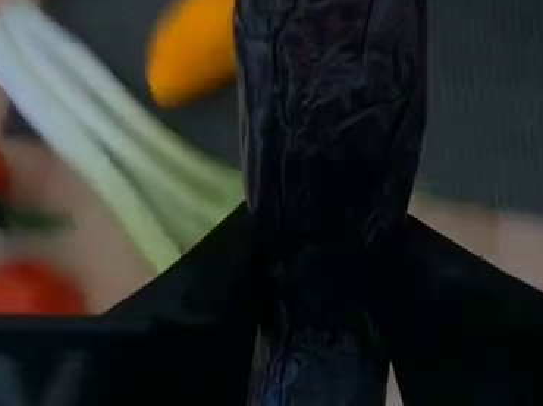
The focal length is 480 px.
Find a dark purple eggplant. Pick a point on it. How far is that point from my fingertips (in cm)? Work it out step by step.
Where the fingertips would meet: at (321, 229), depth ≈ 11.0 cm
Dark purple eggplant: at (330, 40), depth ≈ 7.9 cm
Forward = object depth - fingertip depth = 7.9 - 11.0 = -3.1 cm
Right of the fingertips ≈ -0.1 cm
Down from the fingertips ≈ -3.7 cm
Total distance = √(forward² + right² + down²) = √((-3.1)² + (-0.1)² + (-3.7)²) = 4.8 cm
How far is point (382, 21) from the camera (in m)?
0.079
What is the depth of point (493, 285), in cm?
6.8
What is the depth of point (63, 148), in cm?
30.1
